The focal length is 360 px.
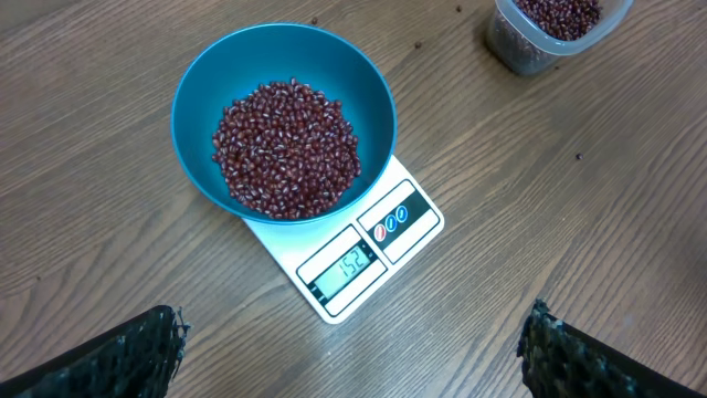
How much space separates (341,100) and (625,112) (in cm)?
36.8

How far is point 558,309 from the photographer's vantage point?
362 millimetres

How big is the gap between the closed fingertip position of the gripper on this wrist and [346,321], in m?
0.25

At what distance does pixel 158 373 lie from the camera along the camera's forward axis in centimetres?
8.6

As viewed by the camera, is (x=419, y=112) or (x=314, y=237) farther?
(x=419, y=112)

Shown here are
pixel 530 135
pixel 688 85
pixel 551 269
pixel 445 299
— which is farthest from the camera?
pixel 688 85

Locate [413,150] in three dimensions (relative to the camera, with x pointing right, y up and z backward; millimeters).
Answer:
(63, 54, -389)

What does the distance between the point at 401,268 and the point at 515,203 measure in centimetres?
14.7

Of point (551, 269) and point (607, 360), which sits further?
point (551, 269)

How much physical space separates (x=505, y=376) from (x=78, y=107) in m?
0.49

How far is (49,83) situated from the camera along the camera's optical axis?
35.7 centimetres

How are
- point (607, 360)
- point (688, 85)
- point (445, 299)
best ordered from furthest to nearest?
point (688, 85) > point (445, 299) > point (607, 360)

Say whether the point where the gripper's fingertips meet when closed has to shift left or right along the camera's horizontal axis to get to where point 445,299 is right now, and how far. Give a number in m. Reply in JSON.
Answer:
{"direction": "right", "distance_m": 0.089}

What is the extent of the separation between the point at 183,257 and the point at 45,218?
5.03 inches

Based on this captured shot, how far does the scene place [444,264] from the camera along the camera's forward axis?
358 millimetres

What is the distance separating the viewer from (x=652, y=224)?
40.5 cm

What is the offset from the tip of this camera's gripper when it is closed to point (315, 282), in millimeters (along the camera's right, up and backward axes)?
(-34, -39, -223)

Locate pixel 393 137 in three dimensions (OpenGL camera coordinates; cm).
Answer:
(3.0, 4.8, -27.5)

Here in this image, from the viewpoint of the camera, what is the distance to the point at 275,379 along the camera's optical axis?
0.31 meters

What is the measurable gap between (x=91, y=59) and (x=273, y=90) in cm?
20.9

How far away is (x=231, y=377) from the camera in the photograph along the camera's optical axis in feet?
1.00

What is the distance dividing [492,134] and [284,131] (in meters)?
0.24

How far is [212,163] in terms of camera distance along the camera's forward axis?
0.30 meters

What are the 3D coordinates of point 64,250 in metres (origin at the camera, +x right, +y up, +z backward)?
(-0.258, -0.044, -0.315)

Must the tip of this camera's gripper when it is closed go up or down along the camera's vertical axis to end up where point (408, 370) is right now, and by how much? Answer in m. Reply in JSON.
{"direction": "down", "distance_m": 0.122}

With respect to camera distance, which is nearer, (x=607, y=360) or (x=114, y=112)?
(x=607, y=360)

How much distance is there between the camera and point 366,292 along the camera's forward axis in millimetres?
326
